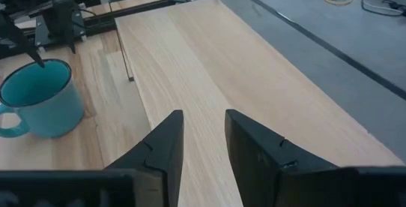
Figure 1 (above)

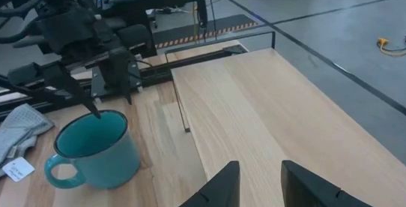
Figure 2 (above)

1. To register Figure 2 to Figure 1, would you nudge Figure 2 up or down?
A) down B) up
B
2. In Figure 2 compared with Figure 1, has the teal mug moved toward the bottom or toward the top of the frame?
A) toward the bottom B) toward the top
A
